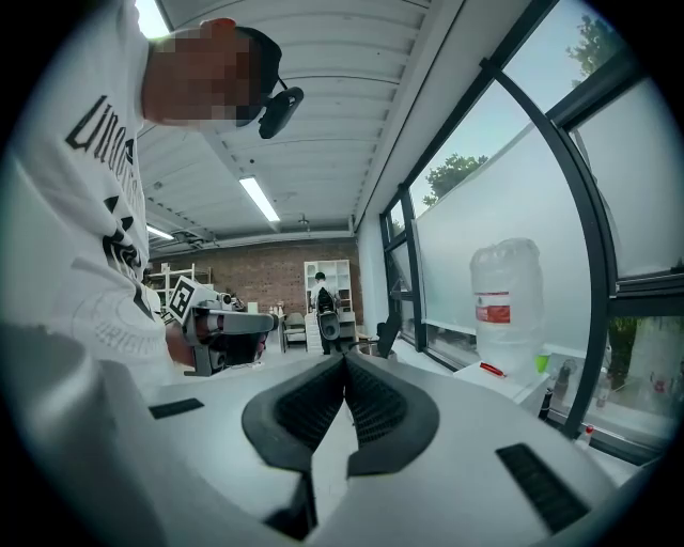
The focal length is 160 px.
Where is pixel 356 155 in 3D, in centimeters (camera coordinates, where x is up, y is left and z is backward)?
(157.3, -21.0, -178.2)

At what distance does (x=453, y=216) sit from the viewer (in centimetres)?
118.5

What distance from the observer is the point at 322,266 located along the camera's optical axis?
144.27 inches

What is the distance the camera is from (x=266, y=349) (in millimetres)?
3072

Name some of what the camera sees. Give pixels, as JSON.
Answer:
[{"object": "distant person", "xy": [322, 315]}, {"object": "water jug", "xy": [507, 303]}]

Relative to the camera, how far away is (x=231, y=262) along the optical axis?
3728mm

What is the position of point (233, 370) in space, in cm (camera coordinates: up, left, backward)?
(-158.3, 178.5, -213.2)

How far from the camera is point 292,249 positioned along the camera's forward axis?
389.7cm

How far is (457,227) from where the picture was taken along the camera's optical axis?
1156 millimetres

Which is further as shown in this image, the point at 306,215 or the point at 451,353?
the point at 306,215

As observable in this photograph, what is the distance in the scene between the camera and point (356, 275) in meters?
3.915

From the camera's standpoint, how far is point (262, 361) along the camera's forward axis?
2.560m

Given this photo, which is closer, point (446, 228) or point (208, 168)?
point (446, 228)

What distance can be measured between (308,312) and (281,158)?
3081 mm

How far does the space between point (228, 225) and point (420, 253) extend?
4148 millimetres

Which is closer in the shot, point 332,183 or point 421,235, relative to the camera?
point 421,235

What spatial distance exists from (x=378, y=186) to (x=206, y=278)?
15.133 feet

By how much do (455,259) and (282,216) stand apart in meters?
3.316
